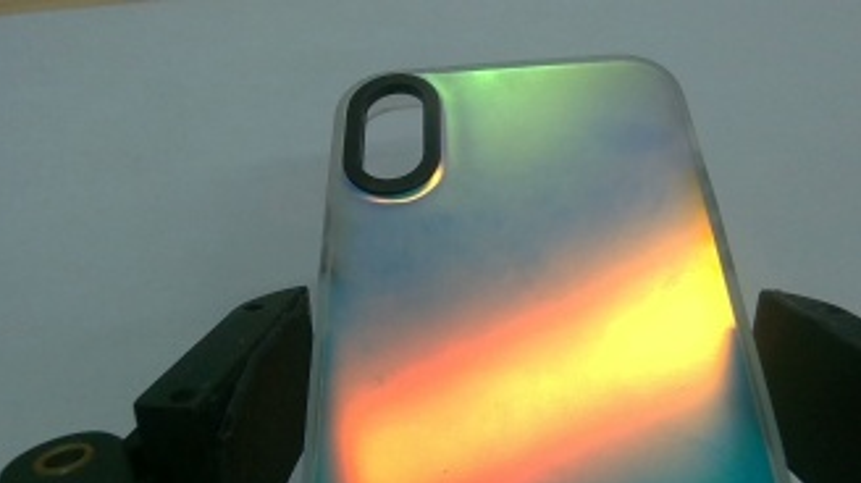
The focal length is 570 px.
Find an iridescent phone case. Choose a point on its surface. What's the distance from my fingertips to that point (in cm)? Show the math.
Where the fingertips would meet: at (523, 325), depth: about 11.2 cm
Iridescent phone case: at (547, 479), depth: about 7.6 cm
Ahead = object depth - fingertip depth = 7.6 - 11.2 = -3.6 cm
Right of the fingertips: about 0.0 cm
Down from the fingertips: about 2.0 cm
Distance = sqrt(ahead^2 + right^2 + down^2) = sqrt((-3.6)^2 + 0.0^2 + 2.0^2) = 4.1 cm
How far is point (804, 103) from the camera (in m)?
0.236
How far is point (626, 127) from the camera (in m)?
0.100
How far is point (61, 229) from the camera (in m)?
0.165
